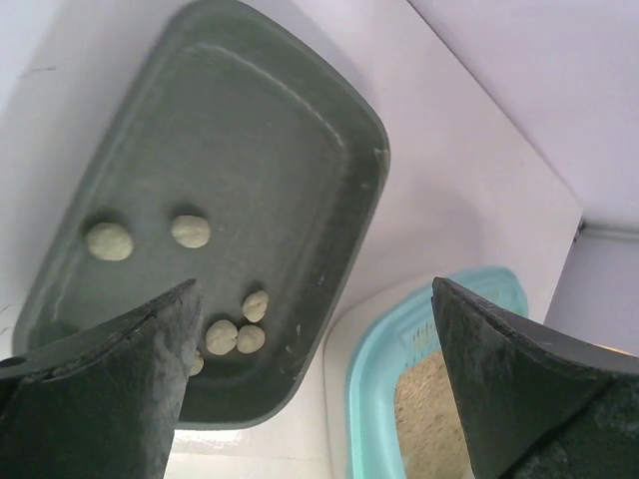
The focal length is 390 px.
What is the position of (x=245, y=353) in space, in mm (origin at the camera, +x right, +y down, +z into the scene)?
(-85, 124, 424)

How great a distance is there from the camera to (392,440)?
0.411 metres

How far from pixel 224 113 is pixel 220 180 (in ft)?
0.213

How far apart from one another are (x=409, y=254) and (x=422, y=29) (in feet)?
0.997

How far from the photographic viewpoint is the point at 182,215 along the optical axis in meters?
0.371

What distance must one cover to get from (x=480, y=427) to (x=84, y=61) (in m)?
0.368

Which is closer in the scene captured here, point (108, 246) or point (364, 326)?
point (108, 246)

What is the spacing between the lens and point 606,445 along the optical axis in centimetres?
6.2

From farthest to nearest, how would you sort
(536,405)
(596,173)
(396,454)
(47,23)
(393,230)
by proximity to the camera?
(596,173)
(393,230)
(396,454)
(47,23)
(536,405)

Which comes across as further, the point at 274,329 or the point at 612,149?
the point at 612,149

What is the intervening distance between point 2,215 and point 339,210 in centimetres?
31.1

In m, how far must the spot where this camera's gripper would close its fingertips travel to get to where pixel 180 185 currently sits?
0.263

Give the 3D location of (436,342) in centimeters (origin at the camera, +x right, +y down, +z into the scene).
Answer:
(13.6, 12.2, 46.2)

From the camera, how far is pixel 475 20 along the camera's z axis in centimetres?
48.5

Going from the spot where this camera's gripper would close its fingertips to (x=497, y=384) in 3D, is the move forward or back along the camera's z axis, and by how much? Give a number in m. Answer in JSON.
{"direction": "back", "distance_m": 0.053}

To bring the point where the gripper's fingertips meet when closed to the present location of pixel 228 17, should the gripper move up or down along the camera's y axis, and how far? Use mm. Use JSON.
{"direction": "up", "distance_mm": 201}

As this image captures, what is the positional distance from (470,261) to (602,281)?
1.459 feet

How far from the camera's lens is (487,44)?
0.515m

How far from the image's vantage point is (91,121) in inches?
12.56

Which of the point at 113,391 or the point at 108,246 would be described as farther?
the point at 108,246

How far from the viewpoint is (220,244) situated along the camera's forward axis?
1.299 ft

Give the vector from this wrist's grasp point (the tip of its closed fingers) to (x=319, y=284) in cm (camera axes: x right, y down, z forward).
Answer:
(-0.2, 3.1, 28.6)

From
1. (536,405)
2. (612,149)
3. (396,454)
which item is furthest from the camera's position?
(612,149)

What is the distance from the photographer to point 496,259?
0.688 meters

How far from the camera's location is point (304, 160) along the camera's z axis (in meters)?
0.437

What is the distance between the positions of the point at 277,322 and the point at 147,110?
0.253m

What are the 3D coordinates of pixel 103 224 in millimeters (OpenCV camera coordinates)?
(-185, -14, 325)
